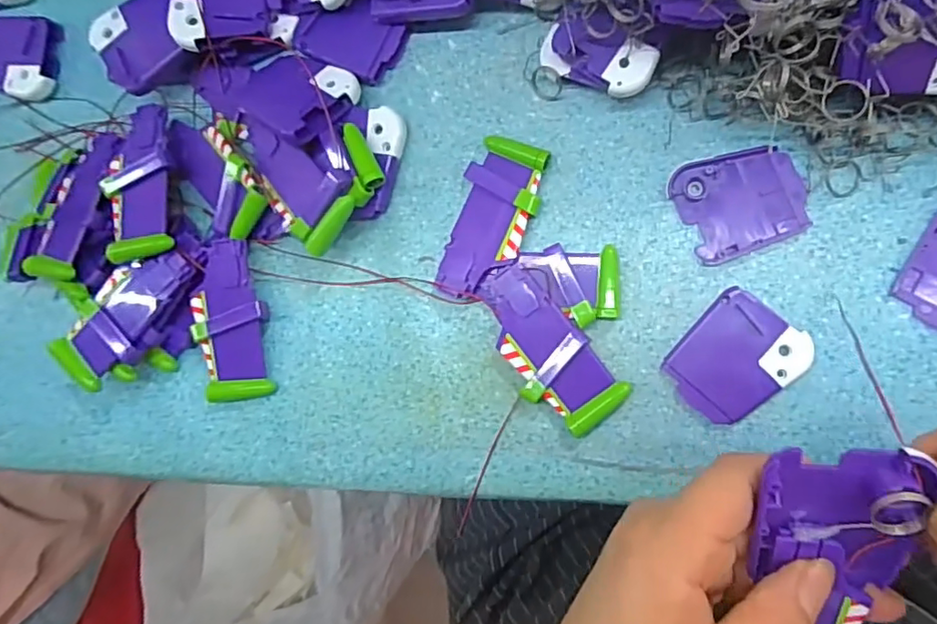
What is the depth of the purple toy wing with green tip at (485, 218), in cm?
31.3
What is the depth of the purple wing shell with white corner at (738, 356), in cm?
28.9
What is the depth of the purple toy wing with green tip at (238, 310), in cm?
33.0
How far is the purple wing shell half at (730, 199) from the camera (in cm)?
29.4
